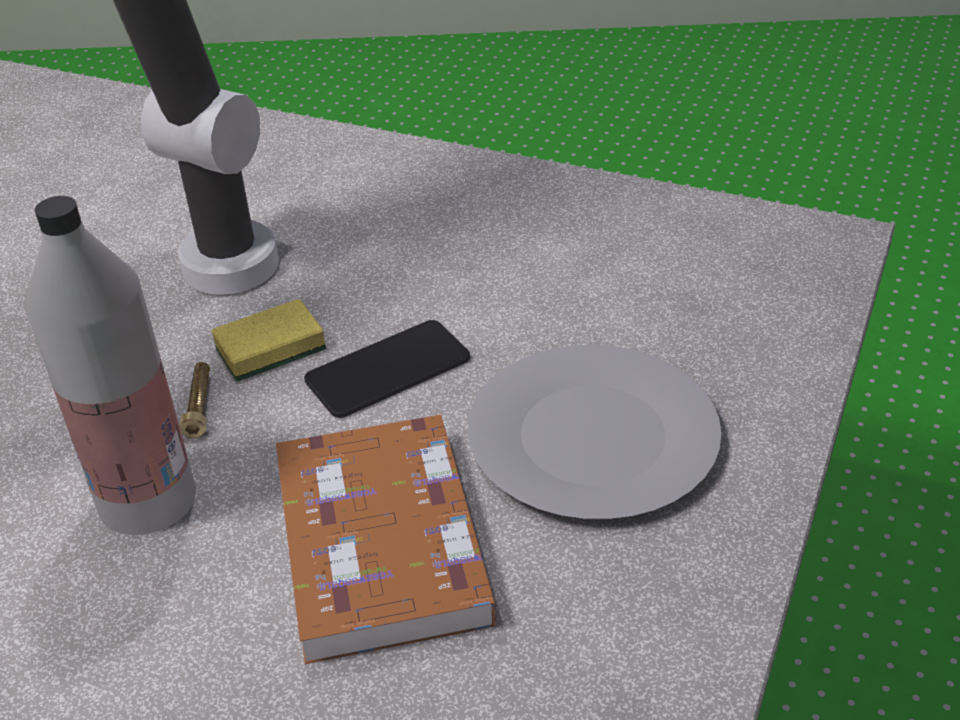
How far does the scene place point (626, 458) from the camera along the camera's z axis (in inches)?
42.89

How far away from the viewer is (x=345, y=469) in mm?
1055

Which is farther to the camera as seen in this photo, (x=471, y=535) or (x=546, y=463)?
(x=546, y=463)

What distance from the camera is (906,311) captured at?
2.323 m

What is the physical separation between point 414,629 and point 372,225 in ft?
1.961

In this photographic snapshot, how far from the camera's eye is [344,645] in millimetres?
934

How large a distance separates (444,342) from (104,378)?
1.270ft

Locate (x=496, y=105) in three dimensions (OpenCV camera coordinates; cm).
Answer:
(4.2, -64.2, 301.6)

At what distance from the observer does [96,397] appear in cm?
94.2

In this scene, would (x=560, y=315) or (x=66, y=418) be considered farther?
(x=560, y=315)

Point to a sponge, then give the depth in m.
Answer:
(268, 339), 1.205 m

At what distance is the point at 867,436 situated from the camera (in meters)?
2.064

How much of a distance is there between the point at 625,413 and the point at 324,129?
0.667 m

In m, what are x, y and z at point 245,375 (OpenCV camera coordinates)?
(-0.235, 0.016, 1.197)

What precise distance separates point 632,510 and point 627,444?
0.303ft

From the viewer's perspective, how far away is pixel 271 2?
3.279 meters

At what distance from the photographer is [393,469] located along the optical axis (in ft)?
3.454

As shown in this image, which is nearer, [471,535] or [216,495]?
[471,535]

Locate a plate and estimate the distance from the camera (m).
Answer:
(594,431), 1.118 m
